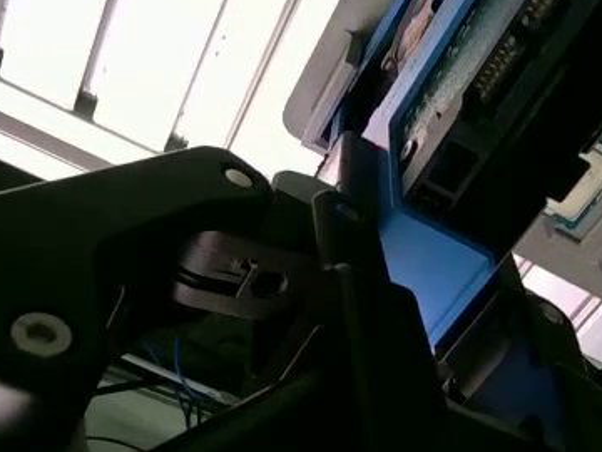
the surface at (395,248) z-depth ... 0.12 m.
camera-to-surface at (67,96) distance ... 0.28 m.
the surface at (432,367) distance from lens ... 0.08 m.
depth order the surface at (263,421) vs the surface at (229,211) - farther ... The surface at (229,211).
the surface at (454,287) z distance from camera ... 0.12 m.
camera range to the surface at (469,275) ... 0.12 m.
